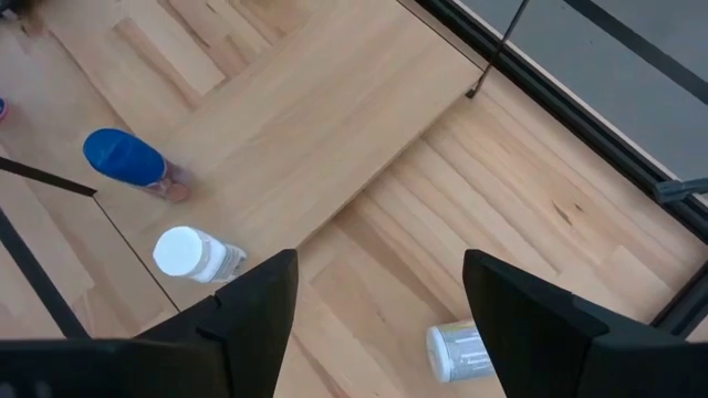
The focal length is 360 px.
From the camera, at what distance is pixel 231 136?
39.3cm

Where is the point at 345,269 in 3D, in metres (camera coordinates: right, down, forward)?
(-0.006, 0.073, 0.396)

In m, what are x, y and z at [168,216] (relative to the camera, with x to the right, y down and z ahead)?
(-0.191, 0.014, 0.376)

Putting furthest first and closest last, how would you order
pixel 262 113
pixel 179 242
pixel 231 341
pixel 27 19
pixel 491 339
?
pixel 27 19
pixel 262 113
pixel 179 242
pixel 491 339
pixel 231 341

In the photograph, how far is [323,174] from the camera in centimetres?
37.6

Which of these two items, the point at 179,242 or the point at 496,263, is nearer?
the point at 496,263

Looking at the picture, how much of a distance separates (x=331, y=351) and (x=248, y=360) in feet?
1.095

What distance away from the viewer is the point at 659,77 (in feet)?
4.380

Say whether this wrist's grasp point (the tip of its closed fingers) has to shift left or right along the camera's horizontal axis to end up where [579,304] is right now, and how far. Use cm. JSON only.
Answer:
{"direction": "right", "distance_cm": 3.4}

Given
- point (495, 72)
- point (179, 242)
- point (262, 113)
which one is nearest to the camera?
point (179, 242)

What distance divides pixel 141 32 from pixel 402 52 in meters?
0.362

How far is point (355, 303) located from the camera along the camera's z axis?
1.271ft

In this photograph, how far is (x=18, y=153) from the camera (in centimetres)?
45.8

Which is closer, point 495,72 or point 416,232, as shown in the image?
point 416,232

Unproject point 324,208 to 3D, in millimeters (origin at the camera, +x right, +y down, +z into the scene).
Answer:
(-27, 6, 368)

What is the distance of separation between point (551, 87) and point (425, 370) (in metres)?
0.345

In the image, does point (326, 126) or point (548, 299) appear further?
point (326, 126)

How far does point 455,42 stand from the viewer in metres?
0.449

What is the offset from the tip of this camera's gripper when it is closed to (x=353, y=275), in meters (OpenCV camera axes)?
(-0.008, 0.062, 0.285)

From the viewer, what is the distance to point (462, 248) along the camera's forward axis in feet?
1.293

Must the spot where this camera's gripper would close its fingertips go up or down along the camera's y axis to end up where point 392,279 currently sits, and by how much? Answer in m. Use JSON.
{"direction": "down", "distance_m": 0.065}

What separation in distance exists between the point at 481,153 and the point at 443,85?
0.091 metres

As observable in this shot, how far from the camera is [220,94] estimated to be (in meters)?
0.407

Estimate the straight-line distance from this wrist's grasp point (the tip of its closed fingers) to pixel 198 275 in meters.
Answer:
0.228

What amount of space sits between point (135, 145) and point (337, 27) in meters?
0.256

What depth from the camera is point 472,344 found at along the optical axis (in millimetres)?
327

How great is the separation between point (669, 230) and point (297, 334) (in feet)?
1.368
